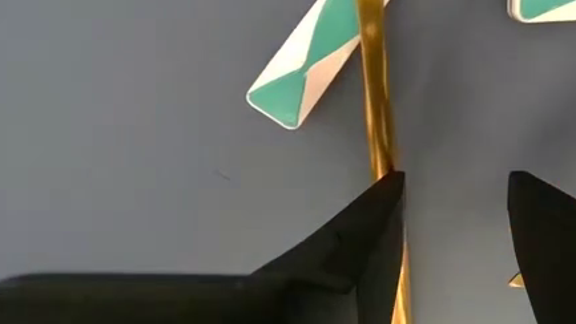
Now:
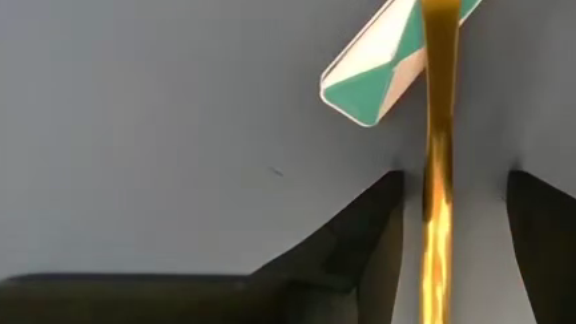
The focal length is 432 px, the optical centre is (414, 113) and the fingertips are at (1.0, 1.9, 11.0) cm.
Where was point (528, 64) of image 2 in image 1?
[439, 64]
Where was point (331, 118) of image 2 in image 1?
[264, 121]
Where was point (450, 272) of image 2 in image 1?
[408, 268]
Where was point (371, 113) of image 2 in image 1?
[294, 116]
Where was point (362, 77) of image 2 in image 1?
[279, 82]
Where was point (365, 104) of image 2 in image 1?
[286, 107]
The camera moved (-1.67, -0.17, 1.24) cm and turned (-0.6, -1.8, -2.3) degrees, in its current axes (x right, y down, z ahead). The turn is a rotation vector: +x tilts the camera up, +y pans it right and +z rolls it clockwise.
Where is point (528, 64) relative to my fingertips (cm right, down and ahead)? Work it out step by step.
Same point in image 1: (439, 64)
Lens distortion: small
With the camera's turn undone = (439, 64) rotated by (0.6, 1.8, 2.3) degrees = (455, 61)
Disparity in x = 455 - 528 = -73 px
Pixels from centre = 455 - 414 = 41 px
Depth = (focal length * move right - pixels from centre * move ahead) / disparity = (432 * (-1.67) - 41 * 1.24) / (-73) = (-721.44 - 50.84) / (-73) = -772.28 / (-73) = 10.6 cm
Right of the camera = (x - centre x) * depth / focal length = (528 - 414) * 10.6 / 432 = 2.8 cm
Down from the camera = (y - centre y) * depth / focal length = (64 - 113) * 10.6 / 432 = -1.2 cm
Offset = (right, down, depth) - fingertips = (2.8, -1.2, 10.6) - (1.0, 1.9, 11.0) = (1.8, -3.1, -0.4) cm
Would closing now pinch that exact spot? no
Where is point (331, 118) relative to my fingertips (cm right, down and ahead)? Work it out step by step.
Same point in image 1: (264, 121)
Lens distortion: small
With the camera's turn undone = (264, 121) rotated by (0.6, 1.8, 2.3) degrees = (279, 111)
Disparity in x = 279 - 331 = -52 px
Pixels from centre = 279 - 414 = -135 px
Depth = (focal length * move right - pixels from centre * move ahead) / disparity = (432 * (-1.67) - (-135) * 1.24) / (-52) = (-721.44 - (-167.4)) / (-52) = -554.04 / (-52) = 10.7 cm
Right of the camera = (x - centre x) * depth / focal length = (331 - 414) * 10.7 / 432 = -2.1 cm
Down from the camera = (y - centre y) * depth / focal length = (118 - 113) * 10.7 / 432 = 0.1 cm
Offset = (right, down, depth) - fingertips = (-2.1, 0.1, 10.7) - (1.0, 1.9, 11.0) = (-3.1, -1.8, -0.3) cm
Would closing now pinch that exact spot? maybe
